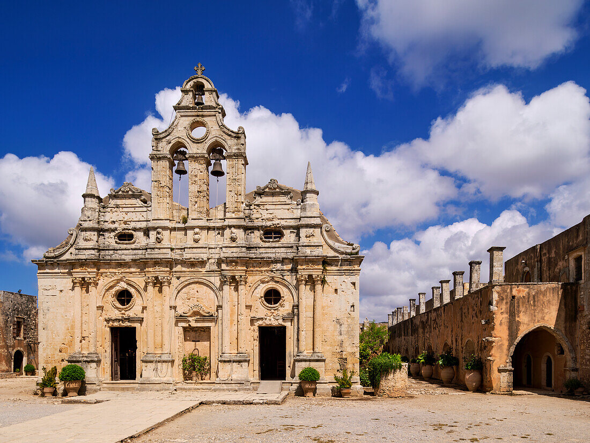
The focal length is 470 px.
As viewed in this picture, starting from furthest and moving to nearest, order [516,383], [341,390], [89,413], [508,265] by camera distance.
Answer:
[508,265] → [516,383] → [341,390] → [89,413]

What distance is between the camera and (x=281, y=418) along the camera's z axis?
45.8ft

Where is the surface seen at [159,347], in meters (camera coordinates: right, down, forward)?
(-5.89, 5.46, 20.30)

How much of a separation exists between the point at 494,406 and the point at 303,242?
9518 mm

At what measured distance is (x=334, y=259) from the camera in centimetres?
2045

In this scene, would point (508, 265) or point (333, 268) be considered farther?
point (508, 265)

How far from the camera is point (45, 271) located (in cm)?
2119

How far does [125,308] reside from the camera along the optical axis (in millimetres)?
20906

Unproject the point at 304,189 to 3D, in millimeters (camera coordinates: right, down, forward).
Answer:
(451, -1439, 21297)

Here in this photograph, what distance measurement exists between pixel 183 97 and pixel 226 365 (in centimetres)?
1242

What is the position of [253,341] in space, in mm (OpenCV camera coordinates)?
(-1813, 5239, 20422)

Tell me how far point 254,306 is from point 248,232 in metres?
3.32

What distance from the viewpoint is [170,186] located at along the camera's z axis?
21953 mm

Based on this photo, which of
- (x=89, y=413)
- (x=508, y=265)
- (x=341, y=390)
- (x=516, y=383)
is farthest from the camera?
(x=508, y=265)

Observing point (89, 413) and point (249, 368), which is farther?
point (249, 368)

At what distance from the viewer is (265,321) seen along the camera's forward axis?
20.5m

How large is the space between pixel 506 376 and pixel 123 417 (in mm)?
14723

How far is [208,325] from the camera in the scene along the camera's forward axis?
20.5 m

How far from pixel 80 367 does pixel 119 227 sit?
20.4 ft

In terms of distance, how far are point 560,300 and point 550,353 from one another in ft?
9.81

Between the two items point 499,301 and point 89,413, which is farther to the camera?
point 499,301

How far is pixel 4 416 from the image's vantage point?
1451 cm

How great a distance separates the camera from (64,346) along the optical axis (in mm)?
20734
